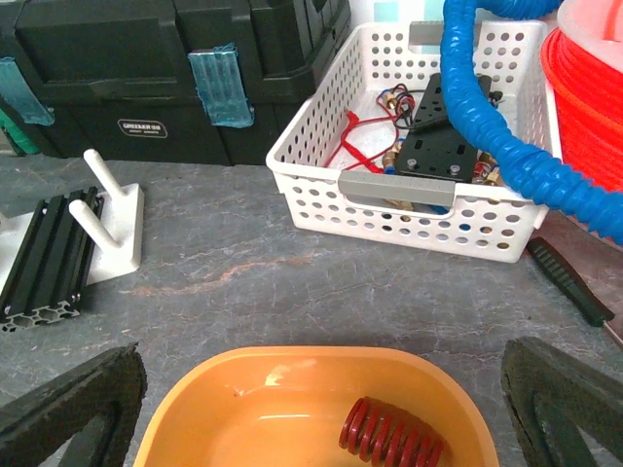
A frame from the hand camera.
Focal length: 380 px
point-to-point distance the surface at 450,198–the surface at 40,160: 53 centimetres.
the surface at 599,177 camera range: 28 centimetres.
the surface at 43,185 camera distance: 46 centimetres.
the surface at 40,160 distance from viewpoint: 51 centimetres.
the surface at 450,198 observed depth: 24 centimetres.
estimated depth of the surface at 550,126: 27 centimetres.
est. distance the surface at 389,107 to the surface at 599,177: 24 centimetres.
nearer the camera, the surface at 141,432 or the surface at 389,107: The surface at 141,432.
